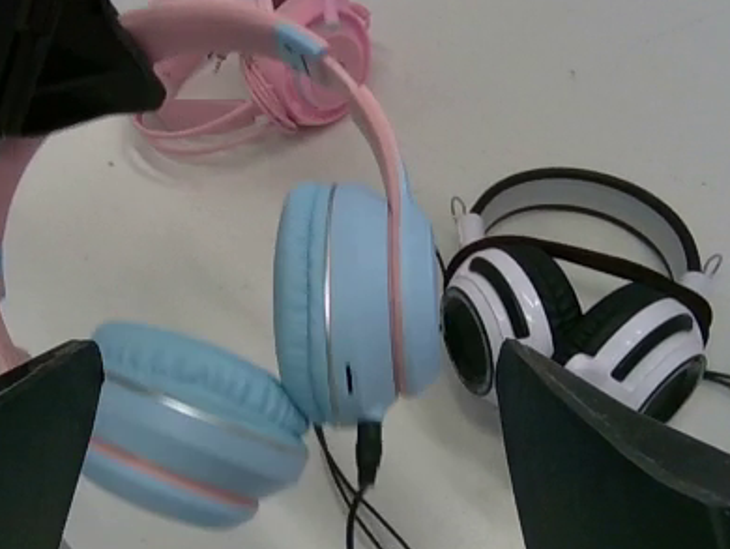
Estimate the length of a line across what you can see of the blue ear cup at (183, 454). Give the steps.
Physical span ≈ 5.5 cm
Opposite edges: (166, 513), (215, 346)
Span in the image = √((215 − 166)² + (513 − 346)²) = 174 px
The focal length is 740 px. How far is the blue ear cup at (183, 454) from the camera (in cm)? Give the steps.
Distance = focal length × physical span / span in the image = 740 × 5.5 / 174 = 23.4 cm
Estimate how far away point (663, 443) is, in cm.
9.3
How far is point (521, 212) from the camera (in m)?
0.541
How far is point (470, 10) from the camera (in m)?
0.689
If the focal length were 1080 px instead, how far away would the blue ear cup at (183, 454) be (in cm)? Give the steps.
Distance = focal length × physical span / span in the image = 1080 × 5.5 / 174 = 34.1 cm
